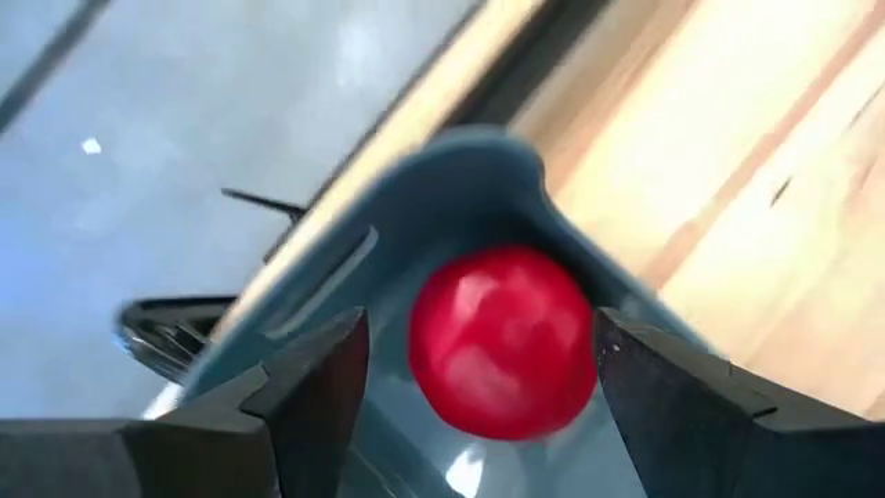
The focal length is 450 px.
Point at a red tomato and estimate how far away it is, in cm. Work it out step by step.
Location: (502, 364)
Edge pixels: (495, 248), (506, 439)
Apparent size = √((506 - 495)² + (439 - 248)²) = 191 px
Real size ≈ 6.0 cm
Distance = focal length × real size / apparent size = 450 × 6.0 / 191 = 14.1 cm
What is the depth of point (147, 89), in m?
1.230
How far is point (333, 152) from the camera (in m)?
1.146
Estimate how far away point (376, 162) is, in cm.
19.0
